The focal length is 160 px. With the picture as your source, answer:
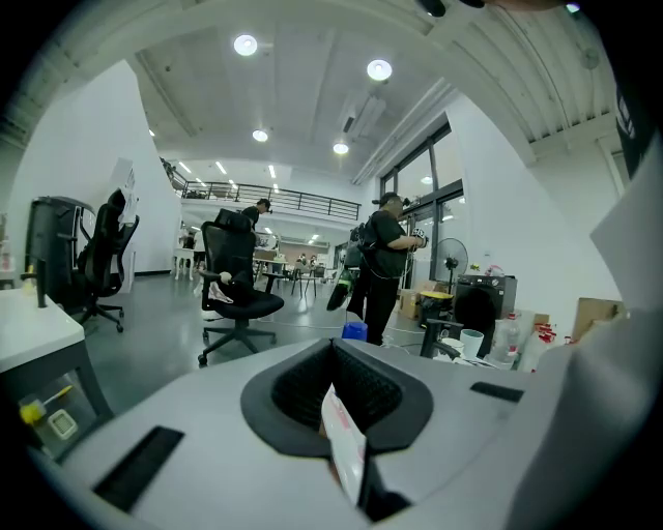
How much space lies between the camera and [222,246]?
1184mm

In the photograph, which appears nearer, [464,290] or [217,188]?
[464,290]

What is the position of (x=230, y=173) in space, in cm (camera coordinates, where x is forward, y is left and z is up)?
(586.8, 446.9, 401.2)

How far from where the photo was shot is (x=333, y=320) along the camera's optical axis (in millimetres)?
2244

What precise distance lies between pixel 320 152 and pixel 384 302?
22.011 feet

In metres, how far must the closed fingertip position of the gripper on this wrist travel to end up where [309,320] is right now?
2.175

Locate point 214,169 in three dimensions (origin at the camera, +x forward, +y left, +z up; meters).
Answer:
(5.536, 5.147, 4.179)

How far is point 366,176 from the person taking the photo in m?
6.072

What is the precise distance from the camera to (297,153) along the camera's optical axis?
5709mm

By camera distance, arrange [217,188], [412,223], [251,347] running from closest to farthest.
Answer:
1. [251,347]
2. [412,223]
3. [217,188]

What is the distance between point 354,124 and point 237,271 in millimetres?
5532

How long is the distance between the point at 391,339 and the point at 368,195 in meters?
5.886

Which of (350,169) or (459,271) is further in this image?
(350,169)

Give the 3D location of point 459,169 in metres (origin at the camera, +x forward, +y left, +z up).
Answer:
(2.526, -2.816, 2.011)

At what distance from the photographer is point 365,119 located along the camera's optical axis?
377.9 cm

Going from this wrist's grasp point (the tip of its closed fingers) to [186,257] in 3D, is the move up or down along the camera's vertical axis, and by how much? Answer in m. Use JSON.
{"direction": "up", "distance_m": 0.170}

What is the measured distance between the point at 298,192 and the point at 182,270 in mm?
5168

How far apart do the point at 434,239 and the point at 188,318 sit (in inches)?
178.54

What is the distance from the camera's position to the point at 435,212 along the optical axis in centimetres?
315.0

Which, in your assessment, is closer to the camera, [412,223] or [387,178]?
[412,223]

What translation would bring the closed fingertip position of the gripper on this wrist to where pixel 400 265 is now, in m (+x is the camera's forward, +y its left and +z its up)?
(1.108, -0.572, 0.023)

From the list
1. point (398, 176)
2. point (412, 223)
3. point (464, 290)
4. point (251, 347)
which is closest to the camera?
point (251, 347)

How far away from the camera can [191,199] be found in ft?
16.334

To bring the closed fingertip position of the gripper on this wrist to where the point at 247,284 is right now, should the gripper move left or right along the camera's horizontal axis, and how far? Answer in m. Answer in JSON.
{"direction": "left", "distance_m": 0.638}

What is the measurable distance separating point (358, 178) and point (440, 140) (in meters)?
3.731

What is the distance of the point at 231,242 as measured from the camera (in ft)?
4.147

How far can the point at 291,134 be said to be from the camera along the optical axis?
4984 millimetres
